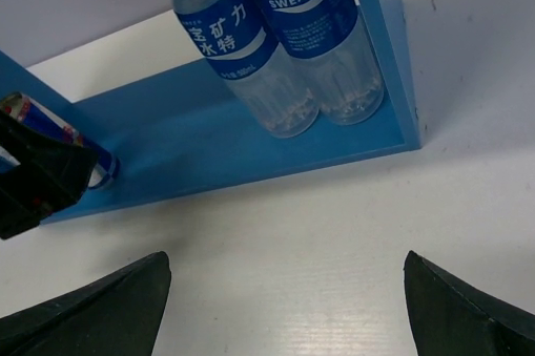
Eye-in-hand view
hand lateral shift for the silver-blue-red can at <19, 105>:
left: 27.5 centimetres
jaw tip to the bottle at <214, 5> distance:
22.4 centimetres
